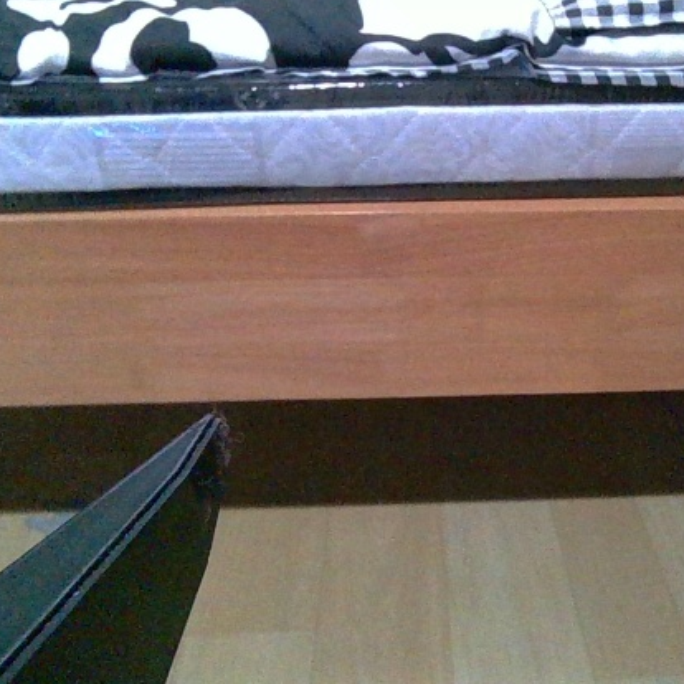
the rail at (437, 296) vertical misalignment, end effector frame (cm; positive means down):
18
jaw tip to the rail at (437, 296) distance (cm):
39
